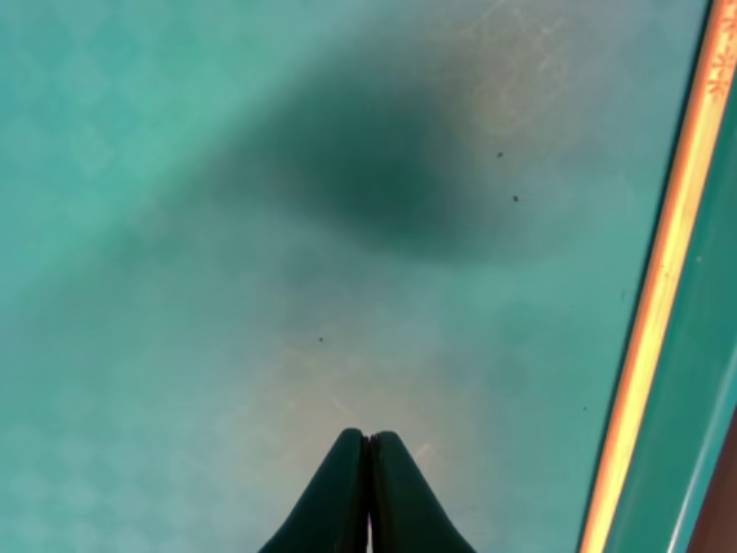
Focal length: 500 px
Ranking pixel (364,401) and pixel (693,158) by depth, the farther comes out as pixel (364,401).
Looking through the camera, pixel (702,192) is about twelve centimetres away.
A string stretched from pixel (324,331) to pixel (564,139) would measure eight centimetres.
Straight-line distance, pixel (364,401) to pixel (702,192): ten centimetres.
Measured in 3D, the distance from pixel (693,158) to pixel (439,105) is six centimetres.
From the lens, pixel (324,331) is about fourteen centimetres away.
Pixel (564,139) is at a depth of thirteen centimetres.
